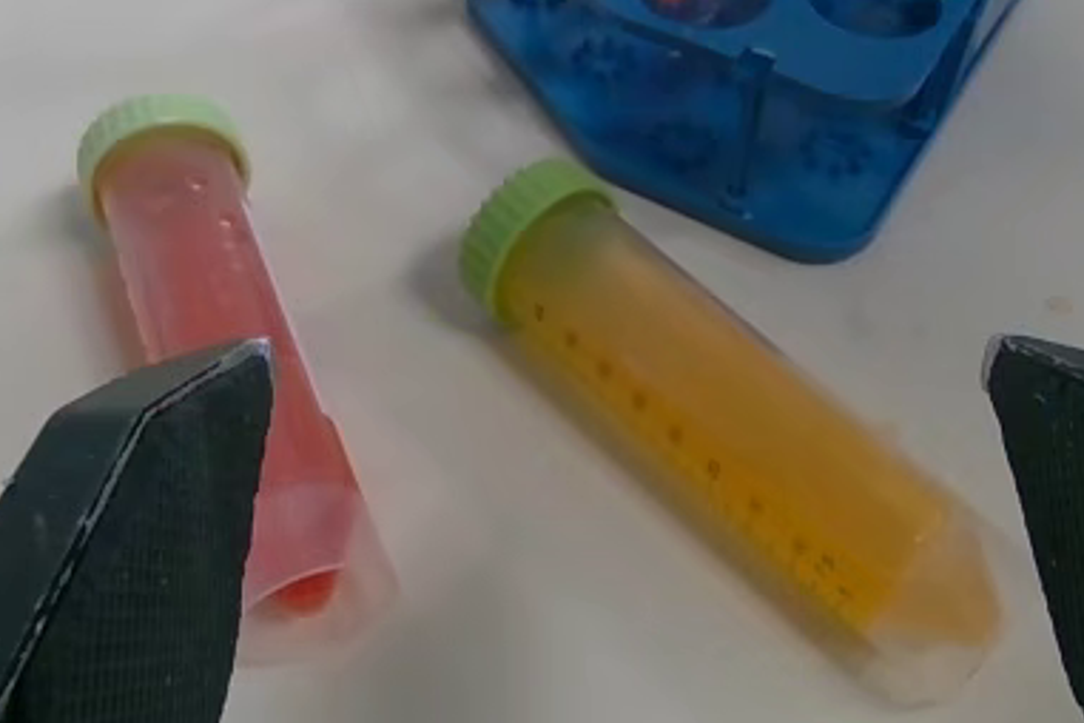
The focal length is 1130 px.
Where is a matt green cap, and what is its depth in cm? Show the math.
Pixel: (556, 183)
Edge pixels: (464, 283), (584, 170)
Span in the image = √((584 - 464)² + (283 - 170)²) = 165 px
Actual span ≈ 3.1 cm
Distance from the camera = focal length · actual span / span in the image = 1130 · 3.1 / 165 = 21.2 cm
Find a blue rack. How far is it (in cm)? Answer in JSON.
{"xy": [758, 64], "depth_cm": 21.7}
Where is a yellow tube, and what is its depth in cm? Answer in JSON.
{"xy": [872, 553], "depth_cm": 16.9}
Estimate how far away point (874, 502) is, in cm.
17.2
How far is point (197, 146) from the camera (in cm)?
22.2
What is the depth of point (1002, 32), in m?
0.30
